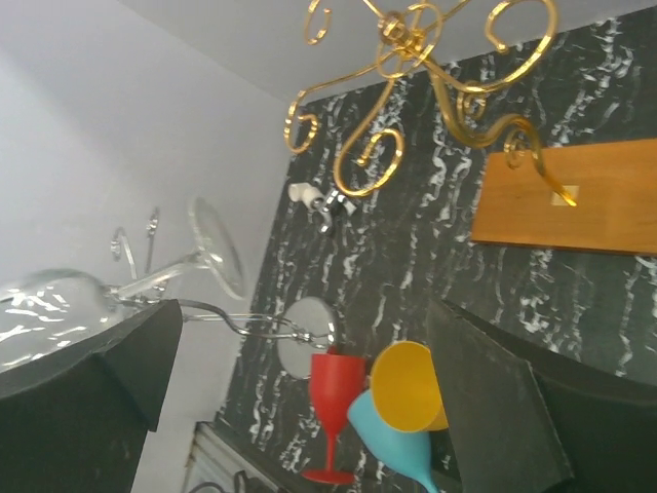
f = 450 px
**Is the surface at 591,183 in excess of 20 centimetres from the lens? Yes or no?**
Yes

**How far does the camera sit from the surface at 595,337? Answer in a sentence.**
Looking through the camera, the surface at 595,337 is about 47.0 centimetres away.

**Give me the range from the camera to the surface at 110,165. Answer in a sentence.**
The camera sees the surface at 110,165 at a depth of 79.4 centimetres.

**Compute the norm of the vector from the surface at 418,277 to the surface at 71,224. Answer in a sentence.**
As the crow flies, the surface at 418,277 to the surface at 71,224 is 59.7 centimetres.

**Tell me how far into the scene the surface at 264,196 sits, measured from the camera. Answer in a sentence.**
From where the picture was taken, the surface at 264,196 is about 101.1 centimetres away.

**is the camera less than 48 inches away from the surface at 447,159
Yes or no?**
Yes

